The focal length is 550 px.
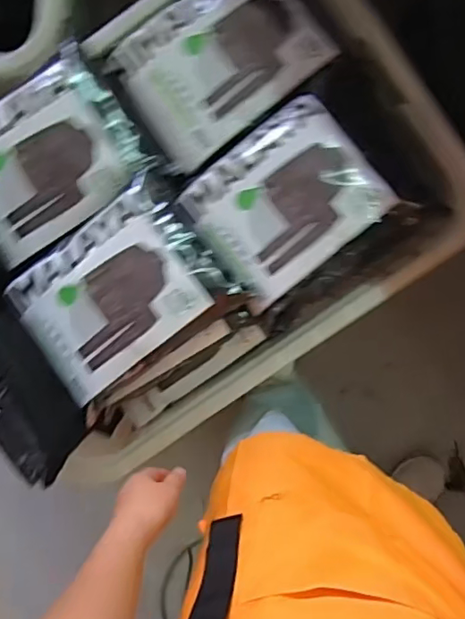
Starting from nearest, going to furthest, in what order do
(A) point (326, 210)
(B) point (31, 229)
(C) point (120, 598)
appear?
(C) point (120, 598)
(A) point (326, 210)
(B) point (31, 229)

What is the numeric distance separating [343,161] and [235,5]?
279 mm

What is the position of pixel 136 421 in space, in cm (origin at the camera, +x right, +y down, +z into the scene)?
(-17.0, 19.7, 97.2)

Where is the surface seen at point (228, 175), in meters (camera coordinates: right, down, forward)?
(-0.006, -0.193, 0.786)

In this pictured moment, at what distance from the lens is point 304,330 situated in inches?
33.86

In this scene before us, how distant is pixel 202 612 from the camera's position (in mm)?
433

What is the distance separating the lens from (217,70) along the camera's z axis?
782 millimetres

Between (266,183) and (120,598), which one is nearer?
(120,598)

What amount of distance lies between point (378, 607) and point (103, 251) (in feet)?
1.834

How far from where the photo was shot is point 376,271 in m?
0.871

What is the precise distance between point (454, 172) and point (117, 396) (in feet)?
1.997

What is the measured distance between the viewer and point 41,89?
30.79 inches

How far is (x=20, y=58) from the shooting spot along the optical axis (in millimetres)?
844

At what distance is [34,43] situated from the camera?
0.846 meters

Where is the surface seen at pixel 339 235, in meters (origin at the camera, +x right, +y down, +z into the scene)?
(0.146, -0.102, 0.750)

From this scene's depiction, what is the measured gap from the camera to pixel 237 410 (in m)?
1.076

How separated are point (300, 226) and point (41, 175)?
15.42 inches

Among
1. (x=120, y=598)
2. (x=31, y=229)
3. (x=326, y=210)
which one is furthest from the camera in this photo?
(x=31, y=229)

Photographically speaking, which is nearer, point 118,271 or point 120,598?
point 120,598

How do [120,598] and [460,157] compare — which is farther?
[460,157]

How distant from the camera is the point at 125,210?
0.772 metres

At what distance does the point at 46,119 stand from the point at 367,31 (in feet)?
1.611

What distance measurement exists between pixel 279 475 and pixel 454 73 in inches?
24.06
